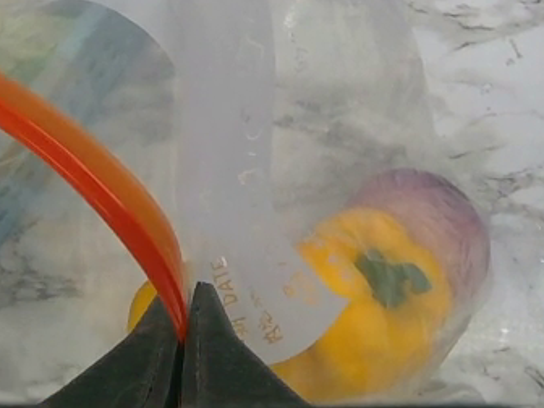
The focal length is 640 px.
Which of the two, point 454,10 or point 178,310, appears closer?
point 178,310

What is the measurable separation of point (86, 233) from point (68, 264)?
22 millimetres

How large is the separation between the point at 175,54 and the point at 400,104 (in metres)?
0.137

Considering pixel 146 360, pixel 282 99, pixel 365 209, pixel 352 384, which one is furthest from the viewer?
pixel 282 99

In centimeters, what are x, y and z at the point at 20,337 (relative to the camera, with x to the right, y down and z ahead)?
(-15.4, 8.2, 37.6)

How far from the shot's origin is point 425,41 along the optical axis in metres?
0.396

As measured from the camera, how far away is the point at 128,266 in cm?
38.1

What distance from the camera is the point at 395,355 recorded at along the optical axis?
0.268 m

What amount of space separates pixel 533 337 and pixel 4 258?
315 millimetres

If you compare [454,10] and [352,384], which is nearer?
[352,384]

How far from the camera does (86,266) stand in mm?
382

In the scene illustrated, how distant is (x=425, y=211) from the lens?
1.001ft

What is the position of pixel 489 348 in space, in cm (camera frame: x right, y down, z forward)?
(11.9, 8.0, 35.7)

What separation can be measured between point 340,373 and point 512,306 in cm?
14.6

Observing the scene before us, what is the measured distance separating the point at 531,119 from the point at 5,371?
34.7cm

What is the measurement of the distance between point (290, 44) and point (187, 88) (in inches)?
2.72

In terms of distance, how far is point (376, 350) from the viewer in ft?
0.857

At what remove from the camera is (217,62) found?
37.5 cm

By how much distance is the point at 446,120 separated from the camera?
1.262ft

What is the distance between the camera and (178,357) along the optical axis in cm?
10.2

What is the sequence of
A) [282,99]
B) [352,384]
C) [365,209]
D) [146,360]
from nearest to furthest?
[146,360], [352,384], [365,209], [282,99]

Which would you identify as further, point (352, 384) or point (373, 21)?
point (373, 21)

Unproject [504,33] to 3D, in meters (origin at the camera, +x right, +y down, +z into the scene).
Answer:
(0.138, -0.102, 0.393)
